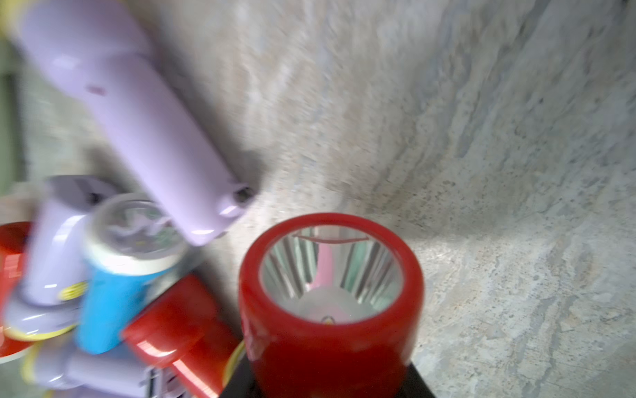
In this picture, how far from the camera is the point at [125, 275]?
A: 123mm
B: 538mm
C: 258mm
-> A
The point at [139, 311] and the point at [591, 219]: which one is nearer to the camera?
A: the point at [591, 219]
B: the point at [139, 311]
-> A
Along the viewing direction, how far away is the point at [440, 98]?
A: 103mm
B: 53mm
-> A
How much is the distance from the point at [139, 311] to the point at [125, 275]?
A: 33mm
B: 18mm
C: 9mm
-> A
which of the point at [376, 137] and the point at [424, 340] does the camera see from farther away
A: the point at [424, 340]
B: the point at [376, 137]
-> A
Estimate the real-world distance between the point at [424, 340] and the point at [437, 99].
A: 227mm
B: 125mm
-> B
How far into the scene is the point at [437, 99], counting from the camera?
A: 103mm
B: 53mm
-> A
